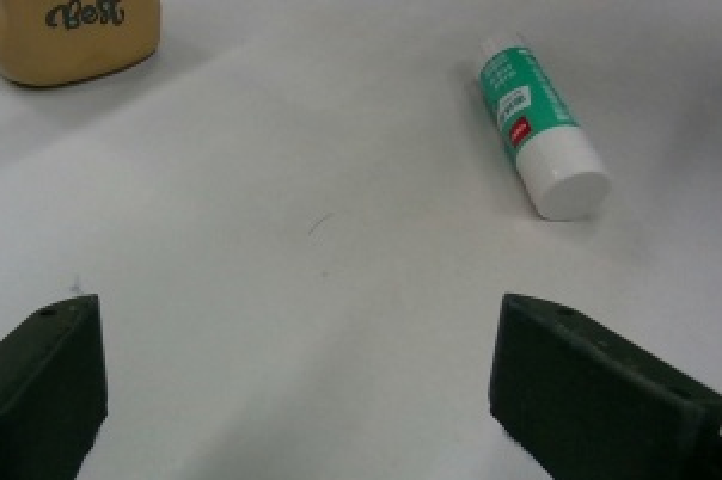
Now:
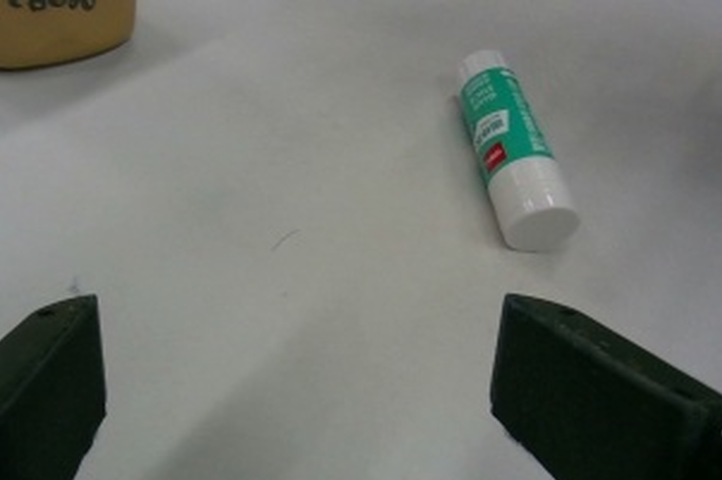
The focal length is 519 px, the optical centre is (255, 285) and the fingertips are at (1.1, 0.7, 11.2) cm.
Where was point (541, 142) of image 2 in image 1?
[565, 112]
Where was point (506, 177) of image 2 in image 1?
[533, 149]
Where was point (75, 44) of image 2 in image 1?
[106, 58]
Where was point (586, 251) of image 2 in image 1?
[620, 215]
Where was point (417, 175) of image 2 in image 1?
[443, 154]
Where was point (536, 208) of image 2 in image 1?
[566, 176]
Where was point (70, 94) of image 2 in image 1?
[102, 106]
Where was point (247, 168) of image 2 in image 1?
[276, 160]
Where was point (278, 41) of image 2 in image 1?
[297, 43]
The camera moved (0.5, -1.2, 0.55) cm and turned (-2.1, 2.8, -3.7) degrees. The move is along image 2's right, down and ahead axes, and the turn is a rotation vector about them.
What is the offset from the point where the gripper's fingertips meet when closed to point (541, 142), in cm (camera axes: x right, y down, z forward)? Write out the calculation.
In image 1: (565, 112)
Lens distortion: small
Corrected for the turn = (565, 112) rotated by (2.1, -2.8, 3.7) degrees = (546, 115)
Shift in y = 115 − 142 = -27 px
Pixels from centre = 115 − 285 = -170 px
Depth = (focal length × move down − pixels from centre × move ahead) / shift = (519 × (-1.2) − (-170) × 0.55) / (-27) = (-622.8 − (-93.5)) / (-27) = -529.3 / (-27) = 19.6 cm
Right of the camera = (x − centre x) × depth / focal length = (541 − 255) × 19.6 / 519 = 10.8 cm
Down from the camera = (y − centre y) × depth / focal length = (142 − 285) × 19.6 / 519 = -5.4 cm
From the fingertips = (right, down, depth) − fingertips = (10.8, -5.4, 19.6) − (1.1, 0.7, 11.2) = (9.7, -6.1, 8.4) cm
Between the fingers? no
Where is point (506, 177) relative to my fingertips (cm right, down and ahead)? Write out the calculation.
In image 1: (533, 149)
Lens distortion: small
Corrected for the turn = (533, 149) rotated by (2.1, -2.8, 3.7) degrees = (512, 149)
Shift in y = 149 − 177 = -28 px
Pixels from centre = 149 − 285 = -136 px
Depth = (focal length × move down − pixels from centre × move ahead) / shift = (519 × (-1.2) − (-136) × 0.55) / (-28) = (-622.8 − (-74.8)) / (-28) = -548 / (-28) = 19.6 cm
Right of the camera = (x − centre x) × depth / focal length = (506 − 255) × 19.6 / 519 = 9.5 cm
Down from the camera = (y − centre y) × depth / focal length = (177 − 285) × 19.6 / 519 = -4.1 cm
From the fingertips = (right, down, depth) − fingertips = (9.5, -4.1, 19.6) − (1.1, 0.7, 11.2) = (8.4, -4.8, 8.4) cm
Between the fingers? no
